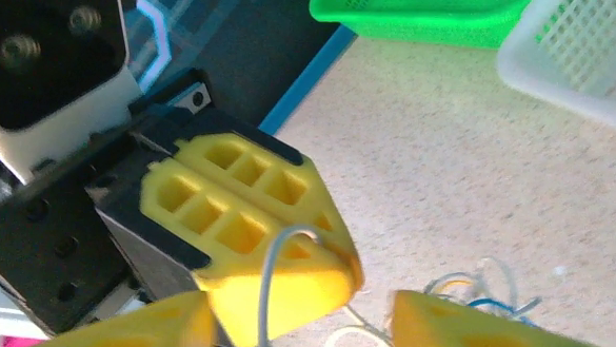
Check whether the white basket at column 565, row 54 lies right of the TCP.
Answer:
yes
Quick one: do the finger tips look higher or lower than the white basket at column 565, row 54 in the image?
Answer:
lower
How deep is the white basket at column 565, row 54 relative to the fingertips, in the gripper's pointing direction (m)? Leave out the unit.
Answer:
0.298
